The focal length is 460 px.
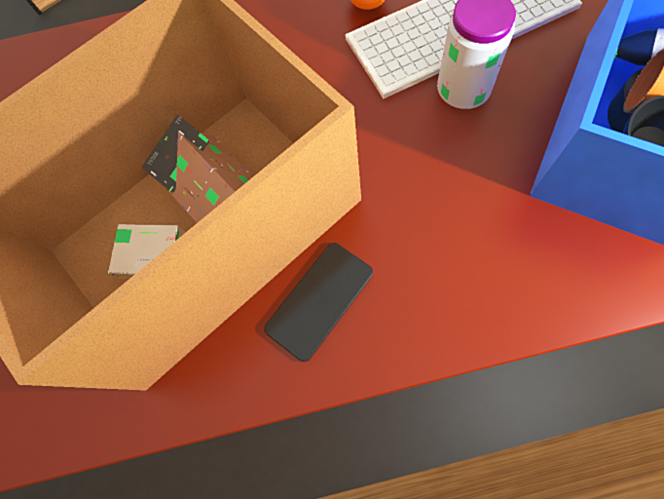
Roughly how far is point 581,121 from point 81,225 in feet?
2.178

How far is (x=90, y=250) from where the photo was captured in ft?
2.189

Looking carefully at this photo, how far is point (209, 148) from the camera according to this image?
0.621m

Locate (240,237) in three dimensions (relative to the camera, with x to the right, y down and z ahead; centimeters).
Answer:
(-9.3, -1.2, 48.1)

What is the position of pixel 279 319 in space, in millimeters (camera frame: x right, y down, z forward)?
(-67, 91, 605)

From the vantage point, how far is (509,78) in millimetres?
696

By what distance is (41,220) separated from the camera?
0.622 m

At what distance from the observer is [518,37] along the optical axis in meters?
0.718

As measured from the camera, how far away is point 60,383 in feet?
1.442

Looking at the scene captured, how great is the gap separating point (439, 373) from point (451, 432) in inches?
31.99

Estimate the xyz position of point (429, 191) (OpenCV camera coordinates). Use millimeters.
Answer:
(140, -82, 650)

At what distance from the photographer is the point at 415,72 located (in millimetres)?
696

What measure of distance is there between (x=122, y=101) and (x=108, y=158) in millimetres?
87

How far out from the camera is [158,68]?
575mm

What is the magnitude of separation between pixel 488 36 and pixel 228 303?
1.502 ft

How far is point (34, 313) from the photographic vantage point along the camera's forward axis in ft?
1.599

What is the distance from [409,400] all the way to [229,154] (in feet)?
3.104
